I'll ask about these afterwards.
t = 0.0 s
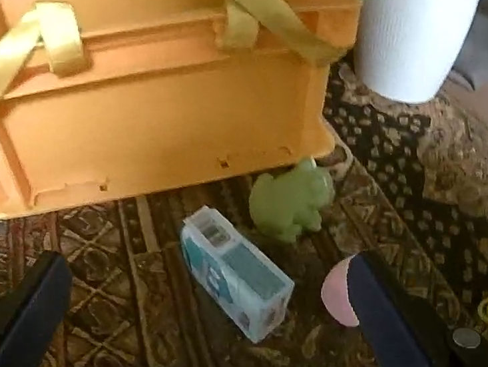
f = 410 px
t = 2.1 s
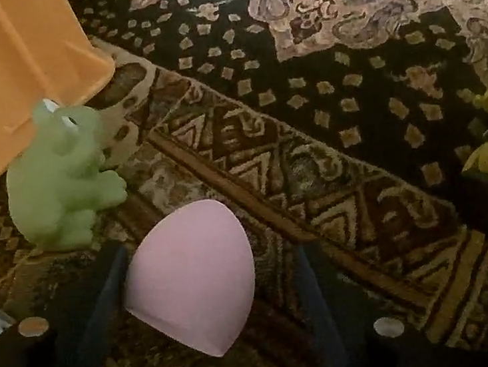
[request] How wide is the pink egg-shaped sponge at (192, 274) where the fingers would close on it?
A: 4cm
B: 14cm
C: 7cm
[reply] A
